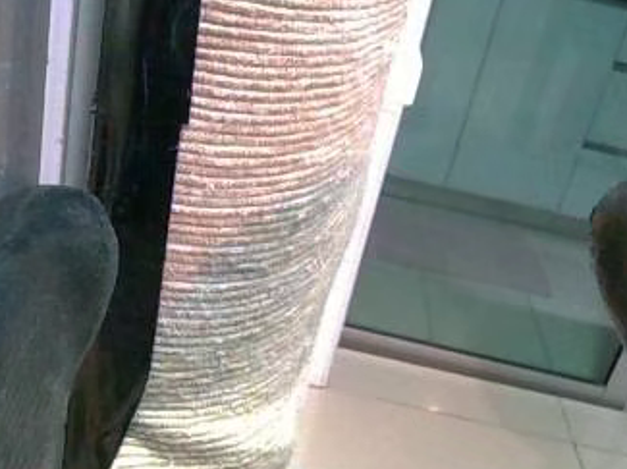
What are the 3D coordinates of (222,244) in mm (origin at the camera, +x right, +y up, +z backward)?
(-14, -1, -121)

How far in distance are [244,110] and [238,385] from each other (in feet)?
0.174

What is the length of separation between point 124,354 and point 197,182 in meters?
0.032

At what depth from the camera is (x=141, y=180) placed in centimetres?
11.1

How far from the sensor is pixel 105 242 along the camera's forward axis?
10.3cm

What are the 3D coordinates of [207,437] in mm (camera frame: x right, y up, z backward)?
(-19, -35, -142)

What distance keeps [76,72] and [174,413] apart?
0.061 metres

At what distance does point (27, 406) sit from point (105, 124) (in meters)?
0.046

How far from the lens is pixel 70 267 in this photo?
89mm

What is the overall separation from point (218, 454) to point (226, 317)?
0.097 feet

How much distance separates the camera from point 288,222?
0.416 feet

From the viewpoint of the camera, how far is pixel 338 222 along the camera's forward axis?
14.1 centimetres

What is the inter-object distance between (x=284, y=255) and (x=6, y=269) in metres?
0.060

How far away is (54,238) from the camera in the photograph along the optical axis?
8.9cm

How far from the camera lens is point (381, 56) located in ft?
0.403

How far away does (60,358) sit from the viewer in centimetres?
8.4

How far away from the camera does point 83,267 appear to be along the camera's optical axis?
0.094 m

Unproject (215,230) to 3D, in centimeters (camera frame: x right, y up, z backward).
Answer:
(-1.5, 0.1, -11.9)
